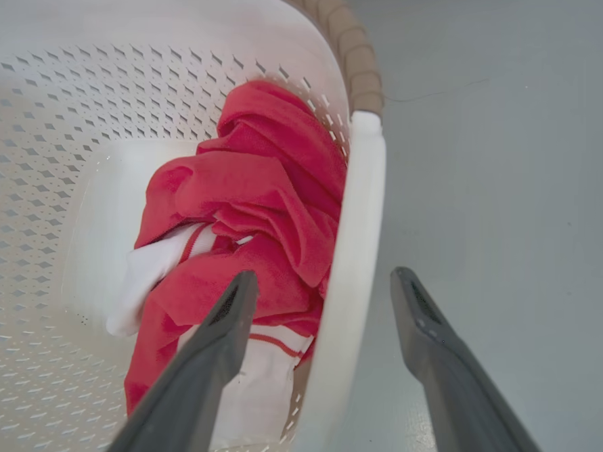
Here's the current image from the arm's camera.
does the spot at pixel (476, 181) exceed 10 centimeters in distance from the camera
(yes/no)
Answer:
Yes
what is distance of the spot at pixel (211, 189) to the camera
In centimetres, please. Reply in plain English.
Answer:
Looking through the camera, the spot at pixel (211, 189) is about 13.3 centimeters away.
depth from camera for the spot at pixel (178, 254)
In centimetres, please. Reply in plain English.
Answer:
From the lens, the spot at pixel (178, 254) is about 15.8 centimeters away.
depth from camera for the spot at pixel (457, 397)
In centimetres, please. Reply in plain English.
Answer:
The camera is separated from the spot at pixel (457, 397) by 6.3 centimeters.
